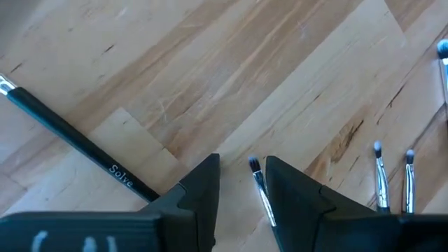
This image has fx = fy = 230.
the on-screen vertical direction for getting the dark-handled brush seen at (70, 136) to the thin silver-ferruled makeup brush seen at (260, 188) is down
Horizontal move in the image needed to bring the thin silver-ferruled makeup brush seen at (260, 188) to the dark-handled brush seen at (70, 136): left.
